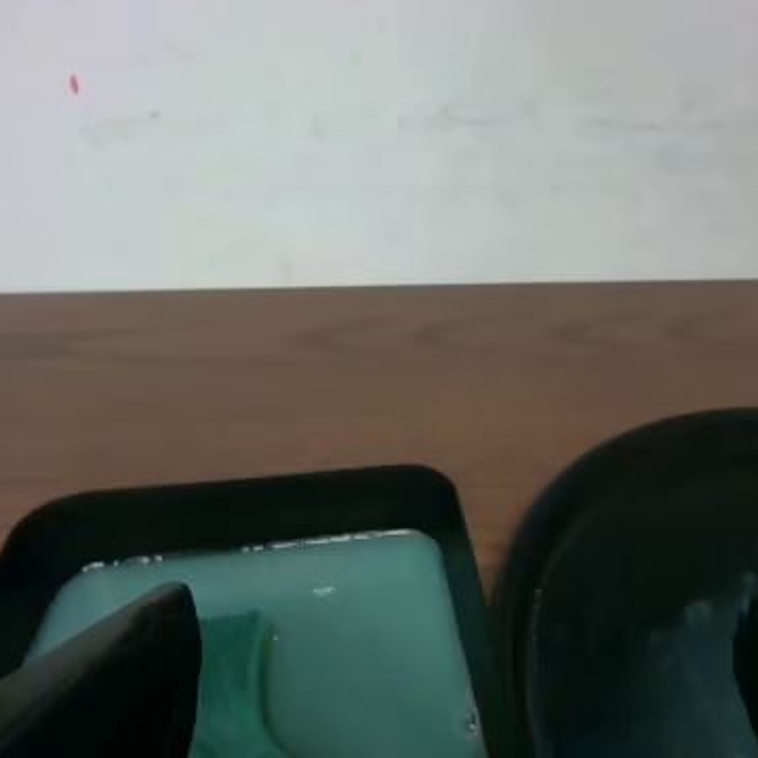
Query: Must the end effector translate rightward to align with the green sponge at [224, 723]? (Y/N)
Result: N
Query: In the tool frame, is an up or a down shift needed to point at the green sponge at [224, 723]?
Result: down
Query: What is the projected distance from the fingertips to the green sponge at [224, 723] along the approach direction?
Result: approx. 0.08 m
